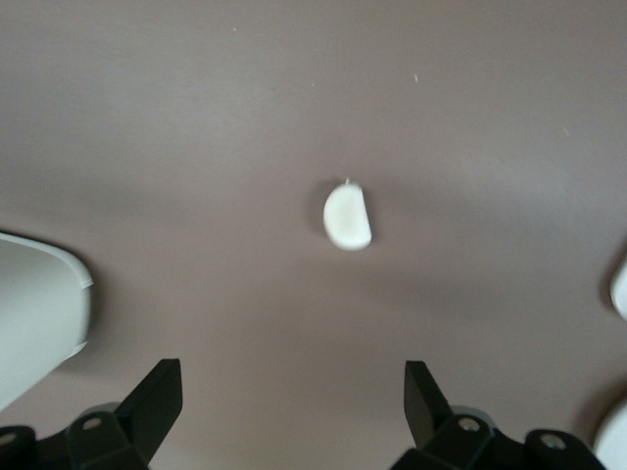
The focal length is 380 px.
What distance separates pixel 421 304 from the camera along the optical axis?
42.3 centimetres

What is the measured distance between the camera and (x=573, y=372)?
441 millimetres

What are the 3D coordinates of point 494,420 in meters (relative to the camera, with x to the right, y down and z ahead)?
(0.215, 0.220, 0.456)

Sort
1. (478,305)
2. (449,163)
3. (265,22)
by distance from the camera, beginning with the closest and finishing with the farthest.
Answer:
1. (265,22)
2. (449,163)
3. (478,305)

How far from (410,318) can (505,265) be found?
0.385 ft

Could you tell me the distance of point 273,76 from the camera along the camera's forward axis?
1.216 feet

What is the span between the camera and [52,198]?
399mm

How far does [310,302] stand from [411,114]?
0.225 m

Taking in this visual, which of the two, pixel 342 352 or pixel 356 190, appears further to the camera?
pixel 342 352

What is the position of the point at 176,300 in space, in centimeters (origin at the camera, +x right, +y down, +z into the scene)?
(-15.7, 6.8, 42.4)

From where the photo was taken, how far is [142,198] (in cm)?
39.8

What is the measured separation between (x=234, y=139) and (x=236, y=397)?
0.298 metres

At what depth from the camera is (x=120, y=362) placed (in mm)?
443

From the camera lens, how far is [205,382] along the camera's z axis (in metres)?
0.448

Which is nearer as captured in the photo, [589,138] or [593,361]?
[589,138]

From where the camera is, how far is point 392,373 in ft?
1.454

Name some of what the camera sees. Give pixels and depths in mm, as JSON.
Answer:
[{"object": "bun", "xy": [348, 217], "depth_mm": 368}]

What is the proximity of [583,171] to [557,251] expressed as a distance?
0.282 ft
